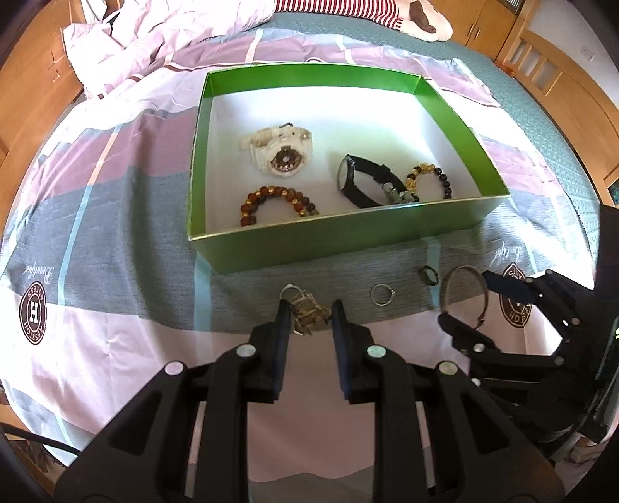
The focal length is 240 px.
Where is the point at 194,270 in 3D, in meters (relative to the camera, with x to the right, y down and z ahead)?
(-0.097, 0.020, 0.185)

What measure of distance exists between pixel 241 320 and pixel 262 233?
0.081 metres

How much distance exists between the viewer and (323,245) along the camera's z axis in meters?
0.173

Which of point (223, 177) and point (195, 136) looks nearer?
point (195, 136)

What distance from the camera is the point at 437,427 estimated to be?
4.9 centimetres

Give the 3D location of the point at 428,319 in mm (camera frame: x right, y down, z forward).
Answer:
(107, 66, 190)

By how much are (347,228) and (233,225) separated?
105 mm

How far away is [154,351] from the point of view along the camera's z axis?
14.2 cm

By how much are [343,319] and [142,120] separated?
0.346 meters

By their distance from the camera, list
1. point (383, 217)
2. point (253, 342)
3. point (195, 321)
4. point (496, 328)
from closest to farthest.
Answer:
1. point (253, 342)
2. point (383, 217)
3. point (195, 321)
4. point (496, 328)

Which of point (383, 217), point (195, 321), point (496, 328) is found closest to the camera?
point (383, 217)

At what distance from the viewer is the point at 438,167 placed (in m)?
0.265

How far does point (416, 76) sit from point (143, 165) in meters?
0.364

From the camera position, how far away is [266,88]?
23.3 cm

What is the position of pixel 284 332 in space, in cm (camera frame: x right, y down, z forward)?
(-1.0, 3.5, 9.4)

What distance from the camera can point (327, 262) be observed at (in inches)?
7.88

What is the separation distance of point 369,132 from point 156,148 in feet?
0.882

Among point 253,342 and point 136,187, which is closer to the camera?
point 253,342

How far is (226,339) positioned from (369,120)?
12.01 inches

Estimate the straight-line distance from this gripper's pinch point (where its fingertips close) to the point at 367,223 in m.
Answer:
0.067

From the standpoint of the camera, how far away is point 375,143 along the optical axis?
266mm

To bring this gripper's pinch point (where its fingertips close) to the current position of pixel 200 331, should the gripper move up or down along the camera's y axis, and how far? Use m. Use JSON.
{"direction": "down", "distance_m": 0.032}

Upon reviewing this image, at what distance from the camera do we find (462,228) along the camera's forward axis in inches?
8.77

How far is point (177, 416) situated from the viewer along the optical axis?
0.048 metres

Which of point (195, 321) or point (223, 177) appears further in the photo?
point (223, 177)

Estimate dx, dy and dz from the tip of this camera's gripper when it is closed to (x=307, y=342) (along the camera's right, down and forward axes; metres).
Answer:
(-0.001, 0.039, 0.044)

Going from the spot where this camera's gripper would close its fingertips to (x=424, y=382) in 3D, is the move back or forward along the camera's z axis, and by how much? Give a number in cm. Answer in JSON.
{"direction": "back", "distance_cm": 6.5}
